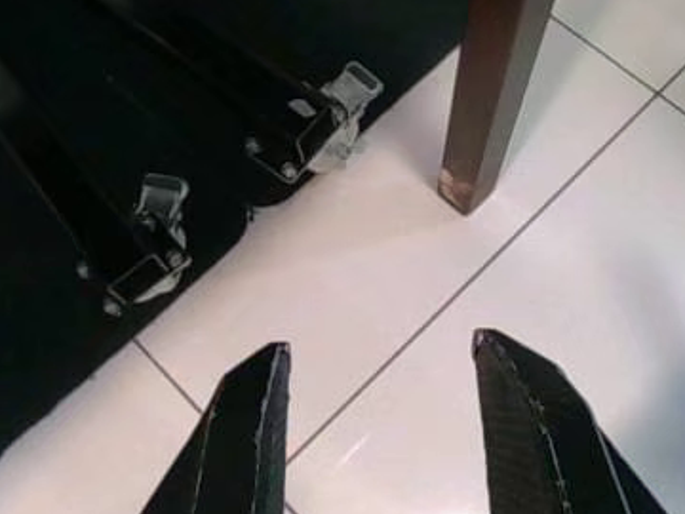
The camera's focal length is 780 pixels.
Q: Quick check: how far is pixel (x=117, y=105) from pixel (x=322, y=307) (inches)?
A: It's about 11.9 inches.
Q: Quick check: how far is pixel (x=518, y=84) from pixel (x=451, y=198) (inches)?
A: It's about 7.9 inches.
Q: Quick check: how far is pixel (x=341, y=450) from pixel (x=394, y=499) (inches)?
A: It's about 2.5 inches.
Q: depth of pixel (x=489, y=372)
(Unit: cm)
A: The camera is 10.9 centimetres from pixel (x=489, y=372).
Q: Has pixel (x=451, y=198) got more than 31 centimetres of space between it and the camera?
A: yes
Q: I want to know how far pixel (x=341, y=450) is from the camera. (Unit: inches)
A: Its depth is about 27.1 inches.
